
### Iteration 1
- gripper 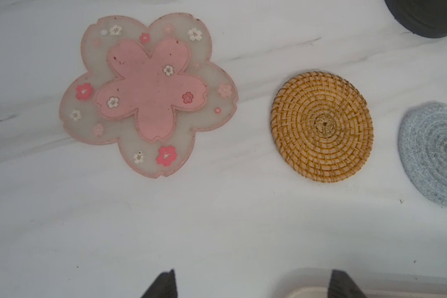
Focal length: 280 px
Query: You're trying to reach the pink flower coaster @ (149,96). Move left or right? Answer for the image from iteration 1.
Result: Left

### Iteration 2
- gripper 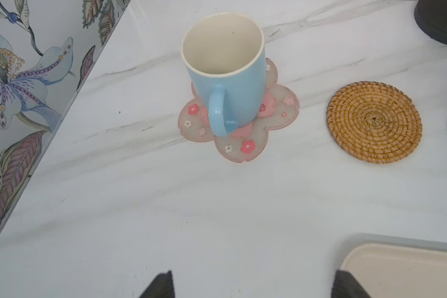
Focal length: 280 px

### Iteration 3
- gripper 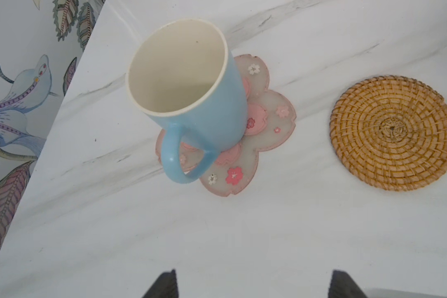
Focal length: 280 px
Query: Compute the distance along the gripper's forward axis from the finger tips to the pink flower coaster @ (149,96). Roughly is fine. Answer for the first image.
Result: Around 0.18 metres
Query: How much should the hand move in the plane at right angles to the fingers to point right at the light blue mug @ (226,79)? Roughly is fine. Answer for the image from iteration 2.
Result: 0.02 metres left and 0.01 metres up
